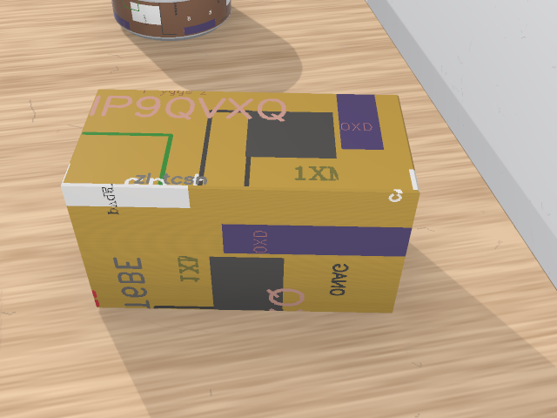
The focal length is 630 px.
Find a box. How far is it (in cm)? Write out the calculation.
Location: (243, 200)
Endpoints: (63, 197), (416, 204)
Size in the image = √((416 − 63)² + (204 − 197)²) = 353 px
Real size ≈ 12.7 cm
Distance from the camera = focal length × real size / size in the image = 630 × 12.7 / 353 = 22.7 cm
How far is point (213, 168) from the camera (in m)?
0.231
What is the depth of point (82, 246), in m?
0.246
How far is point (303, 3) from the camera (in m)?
0.484
